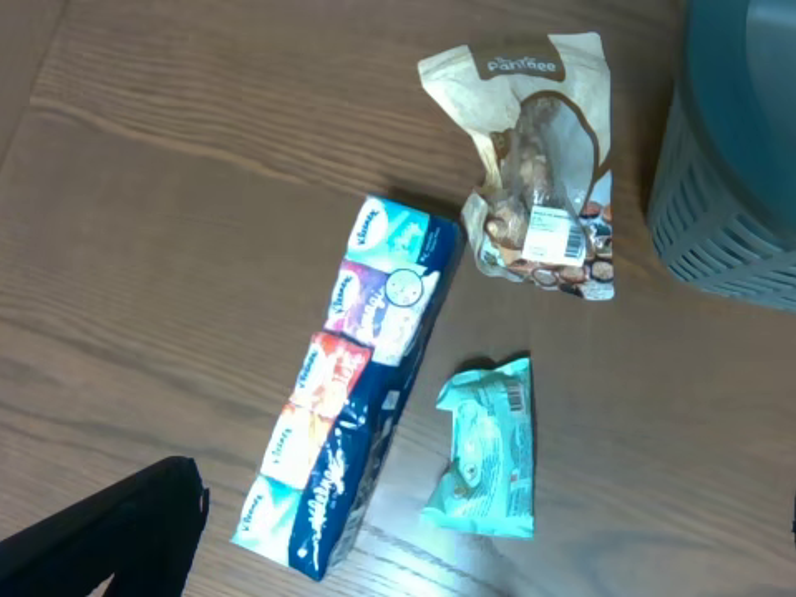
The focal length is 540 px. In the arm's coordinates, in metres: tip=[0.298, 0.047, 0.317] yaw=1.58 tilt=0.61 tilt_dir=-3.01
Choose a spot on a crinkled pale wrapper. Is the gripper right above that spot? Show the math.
Crinkled pale wrapper: pixel (481, 101)
Spot straight below the gripper: (493, 408)
Offset right in the picture ≈ -0.007 m
Offset up in the picture ≈ 0.227 m
Picture right, in the arm's axes = (cos(yaw), sin(yaw)) = (cos(1.58), sin(1.58)) = (-0.009, 1.000)
Picture up, in the arm's axes = (-sin(yaw), cos(yaw)) = (-1.000, -0.009)
Move = offset right × picture right + offset up × picture up = -0.007 × (-0.009, 1.000) + 0.227 × (-1.000, -0.009) = (-0.227, -0.009) m
Goal = tip + move = (0.298, 0.047) + (-0.227, -0.009) = (0.071, 0.038) m
Length of the move = √((-0.227)² + (-0.009)²) = 0.227 m
Lined up (within 0.02 m)? 0.227 ≥ 0.02, so no
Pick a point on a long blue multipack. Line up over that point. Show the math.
Long blue multipack: pixel (330, 440)
Spot straight below the gripper: (493, 408)
Offset right in the picture ≈ -0.110 m
Offset up in the picture ≈ -0.022 m
Picture right, in the arm's axes = (cos(yaw), sin(yaw)) = (cos(1.58), sin(1.58)) = (-0.009, 1.000)
Picture up, in the arm's axes = (-sin(yaw), cos(yaw)) = (-1.000, -0.009)
Move = offset right × picture right + offset up × picture up = -0.110 × (-0.009, 1.000) + (-0.022) × (-1.000, -0.009) = (0.023, -0.110) m
Goal = tip + move = (0.298, 0.047) + (0.023, -0.110) = (0.321, -0.063) m
Length of the move = √(0.023² + (-0.110)²) = 0.112 m
Lined up to begin with (within 0.02 m)? 0.112 ≥ 0.02, so no
